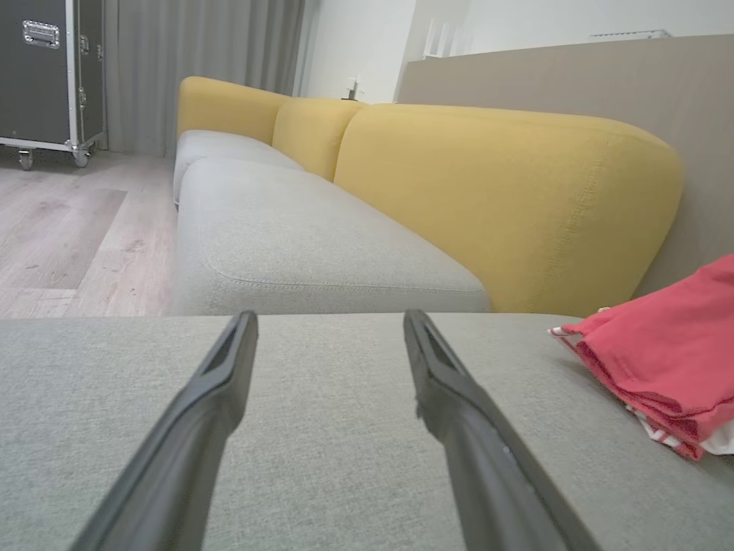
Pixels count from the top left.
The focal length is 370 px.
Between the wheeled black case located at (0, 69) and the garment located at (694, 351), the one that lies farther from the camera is the wheeled black case.
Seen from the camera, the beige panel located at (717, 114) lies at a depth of 76.8cm.
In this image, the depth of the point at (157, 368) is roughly 24.7cm.
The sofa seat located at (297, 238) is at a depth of 65.3cm.
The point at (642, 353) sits 34.7cm from the camera.
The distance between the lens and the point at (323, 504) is 18.0cm.
